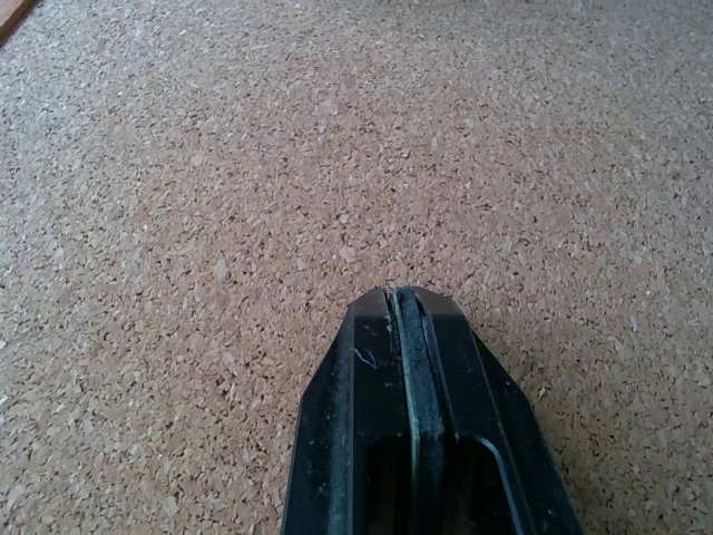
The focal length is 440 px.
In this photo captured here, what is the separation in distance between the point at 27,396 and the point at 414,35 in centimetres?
15.8

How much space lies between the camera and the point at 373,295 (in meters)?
0.095

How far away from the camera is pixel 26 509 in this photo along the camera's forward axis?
92 millimetres

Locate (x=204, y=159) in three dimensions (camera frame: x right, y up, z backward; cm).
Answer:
(-4.6, 3.3, -13.3)

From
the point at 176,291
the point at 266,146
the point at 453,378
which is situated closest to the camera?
the point at 453,378

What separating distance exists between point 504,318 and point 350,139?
6.9 cm

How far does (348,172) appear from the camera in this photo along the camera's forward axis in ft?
0.424

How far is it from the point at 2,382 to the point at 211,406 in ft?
0.172

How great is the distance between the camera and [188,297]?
0.113 m

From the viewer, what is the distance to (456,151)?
13.1cm

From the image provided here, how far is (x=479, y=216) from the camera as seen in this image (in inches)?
4.75

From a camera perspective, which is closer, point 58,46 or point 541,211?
point 541,211

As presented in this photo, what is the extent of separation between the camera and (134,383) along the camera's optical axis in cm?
10.3

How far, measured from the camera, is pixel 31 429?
0.100 m

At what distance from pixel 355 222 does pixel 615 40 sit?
11.4cm

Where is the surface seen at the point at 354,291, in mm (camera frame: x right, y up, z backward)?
(-1, -6, -112)

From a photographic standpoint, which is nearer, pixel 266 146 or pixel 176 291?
pixel 176 291

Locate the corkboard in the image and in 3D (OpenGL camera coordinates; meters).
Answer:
[223, 167], at (-0.040, 0.030, -0.132)
